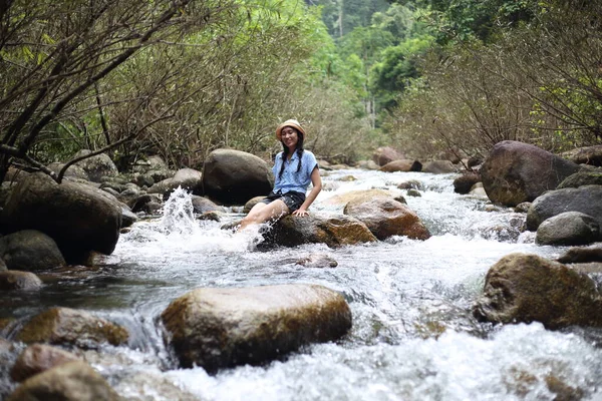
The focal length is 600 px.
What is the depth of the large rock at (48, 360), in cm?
320.3
